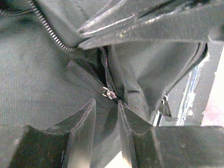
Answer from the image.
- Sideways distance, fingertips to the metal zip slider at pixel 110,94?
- Right 0.4 cm
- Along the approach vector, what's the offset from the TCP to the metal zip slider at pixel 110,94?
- 0.8 cm
